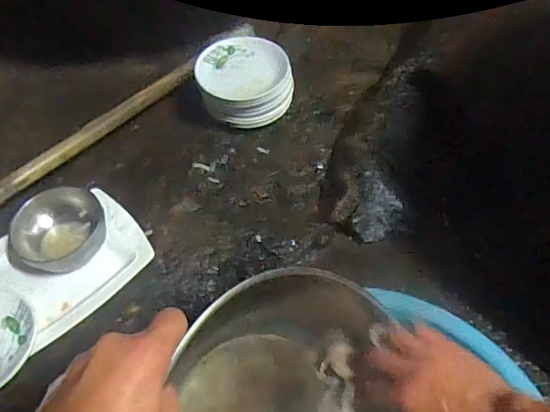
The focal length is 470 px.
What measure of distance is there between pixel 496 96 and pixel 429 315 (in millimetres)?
390

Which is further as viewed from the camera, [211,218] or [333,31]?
[333,31]

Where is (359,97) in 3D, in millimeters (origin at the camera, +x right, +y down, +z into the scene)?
(148, -190, 825)

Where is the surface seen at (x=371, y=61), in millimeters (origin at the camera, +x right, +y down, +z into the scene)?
(173, -260, 850)

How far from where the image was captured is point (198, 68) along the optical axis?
2.472 feet

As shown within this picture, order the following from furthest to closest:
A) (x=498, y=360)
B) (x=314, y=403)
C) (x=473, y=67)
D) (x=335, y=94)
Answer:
(x=335, y=94)
(x=473, y=67)
(x=314, y=403)
(x=498, y=360)

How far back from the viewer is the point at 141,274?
0.633 meters

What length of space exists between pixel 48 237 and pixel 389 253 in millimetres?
487

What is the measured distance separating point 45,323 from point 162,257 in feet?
0.529

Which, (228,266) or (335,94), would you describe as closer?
(228,266)

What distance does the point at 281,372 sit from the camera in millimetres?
525

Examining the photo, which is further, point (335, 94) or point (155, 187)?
point (335, 94)

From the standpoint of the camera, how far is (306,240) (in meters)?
0.711

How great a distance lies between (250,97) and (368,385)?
445 mm

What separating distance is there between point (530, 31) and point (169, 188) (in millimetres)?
588

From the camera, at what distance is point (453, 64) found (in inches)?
30.63

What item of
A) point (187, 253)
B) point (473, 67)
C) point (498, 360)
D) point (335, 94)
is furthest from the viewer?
point (335, 94)

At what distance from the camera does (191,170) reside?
2.433ft

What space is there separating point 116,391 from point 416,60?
0.730m

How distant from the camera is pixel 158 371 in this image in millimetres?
297

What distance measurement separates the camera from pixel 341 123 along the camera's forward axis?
0.809 m

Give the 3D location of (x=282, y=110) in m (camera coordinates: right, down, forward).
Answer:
(0.012, -0.158, 0.783)

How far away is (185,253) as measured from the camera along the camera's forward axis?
662mm
